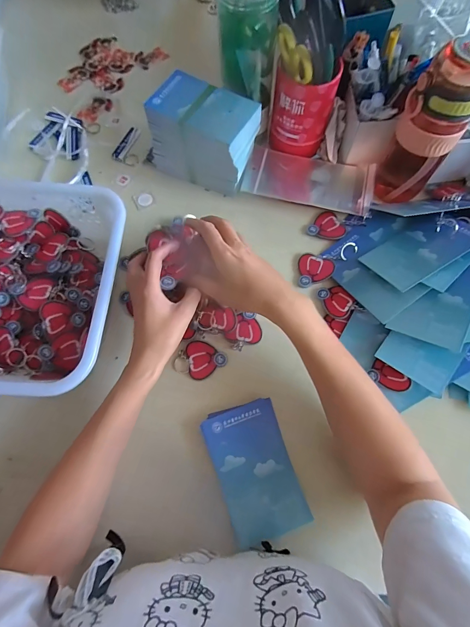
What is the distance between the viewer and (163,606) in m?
0.227

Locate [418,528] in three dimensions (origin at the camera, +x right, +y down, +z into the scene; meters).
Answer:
(0.140, 0.163, 0.238)

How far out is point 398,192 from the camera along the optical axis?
18.71 inches

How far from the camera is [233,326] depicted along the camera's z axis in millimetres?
418

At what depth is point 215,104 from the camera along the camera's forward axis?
0.416 metres

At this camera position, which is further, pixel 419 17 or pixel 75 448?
pixel 419 17

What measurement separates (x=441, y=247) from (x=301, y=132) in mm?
259

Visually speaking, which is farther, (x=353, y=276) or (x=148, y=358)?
(x=353, y=276)

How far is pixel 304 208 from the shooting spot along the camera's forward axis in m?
0.491

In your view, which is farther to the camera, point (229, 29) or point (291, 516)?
point (229, 29)

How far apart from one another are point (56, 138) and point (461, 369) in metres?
0.700

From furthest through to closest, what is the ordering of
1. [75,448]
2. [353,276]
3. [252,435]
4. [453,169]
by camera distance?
[453,169]
[353,276]
[252,435]
[75,448]

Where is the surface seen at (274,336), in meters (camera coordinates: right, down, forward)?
(0.052, 0.031, 0.412)

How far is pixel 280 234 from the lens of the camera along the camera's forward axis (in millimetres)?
470

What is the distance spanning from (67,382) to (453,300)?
0.449 m

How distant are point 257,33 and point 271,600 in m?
0.583

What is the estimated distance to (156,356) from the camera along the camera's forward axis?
0.332m

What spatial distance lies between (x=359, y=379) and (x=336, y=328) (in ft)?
0.393

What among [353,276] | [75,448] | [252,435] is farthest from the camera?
[353,276]

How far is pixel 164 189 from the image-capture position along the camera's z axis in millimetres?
511

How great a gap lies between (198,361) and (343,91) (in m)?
0.458

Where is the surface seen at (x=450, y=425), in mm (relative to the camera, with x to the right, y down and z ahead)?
(263, 136, 382)

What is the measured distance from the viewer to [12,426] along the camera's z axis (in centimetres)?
37.7
